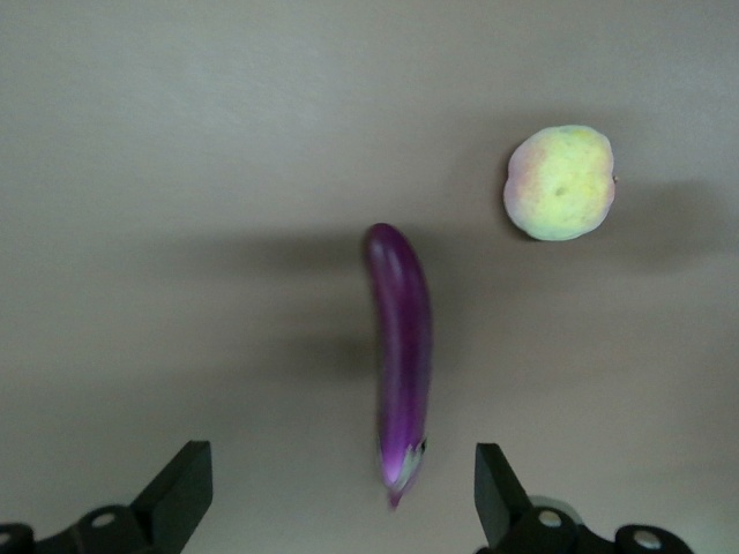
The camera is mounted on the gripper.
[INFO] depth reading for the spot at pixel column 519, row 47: 13 inches
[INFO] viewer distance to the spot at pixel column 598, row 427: 17 inches
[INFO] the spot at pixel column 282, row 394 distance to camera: 14 inches
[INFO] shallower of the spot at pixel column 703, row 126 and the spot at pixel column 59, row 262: the spot at pixel column 59, row 262
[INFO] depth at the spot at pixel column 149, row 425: 14 inches
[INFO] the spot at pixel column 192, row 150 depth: 12 inches
